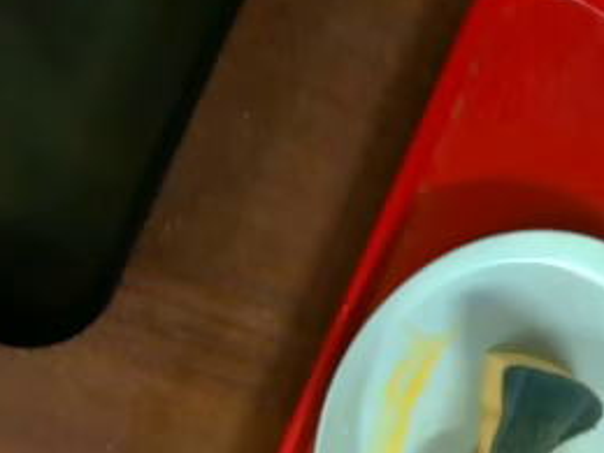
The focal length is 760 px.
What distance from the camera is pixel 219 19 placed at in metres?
0.30

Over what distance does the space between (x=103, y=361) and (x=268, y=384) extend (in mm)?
62

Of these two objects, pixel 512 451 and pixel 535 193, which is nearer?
pixel 512 451

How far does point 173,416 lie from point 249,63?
0.14m

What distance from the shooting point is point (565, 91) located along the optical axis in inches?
12.67

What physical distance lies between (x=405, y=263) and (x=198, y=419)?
10.2 cm

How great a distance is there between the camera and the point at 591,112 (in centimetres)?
32.3

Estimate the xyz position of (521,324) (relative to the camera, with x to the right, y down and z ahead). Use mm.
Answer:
(96, 43, 318)

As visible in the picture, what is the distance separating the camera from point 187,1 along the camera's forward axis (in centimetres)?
29.9

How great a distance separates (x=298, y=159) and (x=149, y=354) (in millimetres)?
95

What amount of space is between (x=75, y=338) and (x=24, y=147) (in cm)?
7.2

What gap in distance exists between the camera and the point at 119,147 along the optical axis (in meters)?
0.30

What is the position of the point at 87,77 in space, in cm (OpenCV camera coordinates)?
(-7.7, -5.4, 29.4)

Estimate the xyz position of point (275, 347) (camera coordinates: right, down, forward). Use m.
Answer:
(-0.009, 0.048, 0.307)

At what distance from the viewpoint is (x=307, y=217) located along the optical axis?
308 mm

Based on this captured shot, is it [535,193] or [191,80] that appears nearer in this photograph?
[191,80]

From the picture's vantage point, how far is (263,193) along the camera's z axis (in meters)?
0.31

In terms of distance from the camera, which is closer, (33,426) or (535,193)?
(33,426)

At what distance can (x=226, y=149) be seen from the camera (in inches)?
11.98

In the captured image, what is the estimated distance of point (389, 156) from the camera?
1.026 feet

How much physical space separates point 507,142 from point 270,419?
152 millimetres
